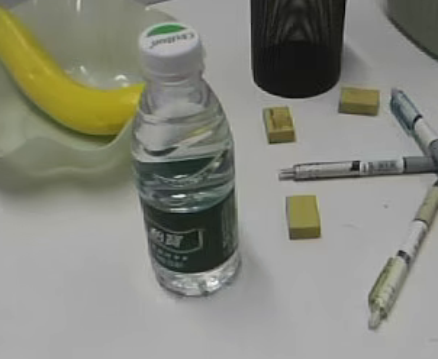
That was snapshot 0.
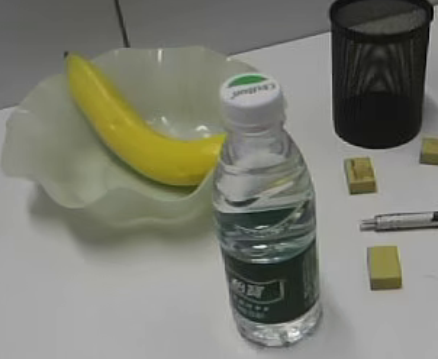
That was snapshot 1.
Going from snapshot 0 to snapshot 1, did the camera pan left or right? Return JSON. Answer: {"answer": "left"}
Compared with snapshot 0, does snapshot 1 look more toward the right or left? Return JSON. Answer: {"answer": "left"}
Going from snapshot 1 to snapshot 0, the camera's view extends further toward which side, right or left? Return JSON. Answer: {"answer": "right"}
